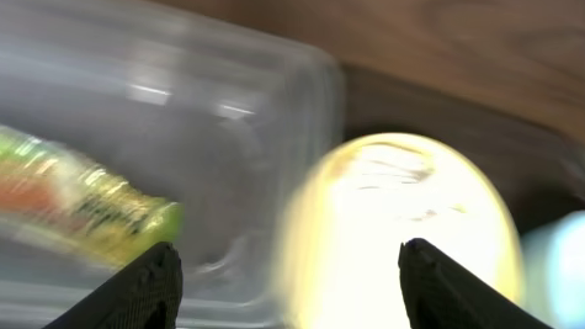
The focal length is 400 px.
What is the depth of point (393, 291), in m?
0.286
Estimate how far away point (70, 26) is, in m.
0.272
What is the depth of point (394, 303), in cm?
28.4
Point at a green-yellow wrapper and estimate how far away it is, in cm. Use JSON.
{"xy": [5, 185], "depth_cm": 22.3}
